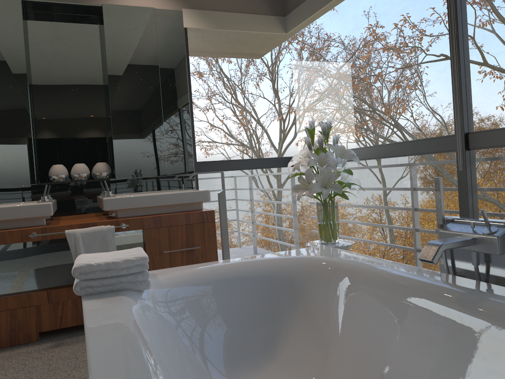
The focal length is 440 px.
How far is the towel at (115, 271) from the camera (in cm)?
192.6
